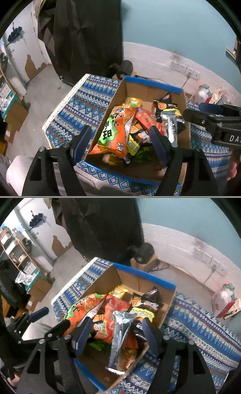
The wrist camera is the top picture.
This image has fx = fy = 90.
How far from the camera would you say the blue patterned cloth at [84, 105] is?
389 millimeters.
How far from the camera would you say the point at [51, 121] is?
314 millimeters.
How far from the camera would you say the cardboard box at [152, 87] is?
322 millimeters.
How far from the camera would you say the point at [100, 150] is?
162 millimeters.
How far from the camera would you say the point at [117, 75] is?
847 millimeters.
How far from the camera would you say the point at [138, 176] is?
204 millimeters.
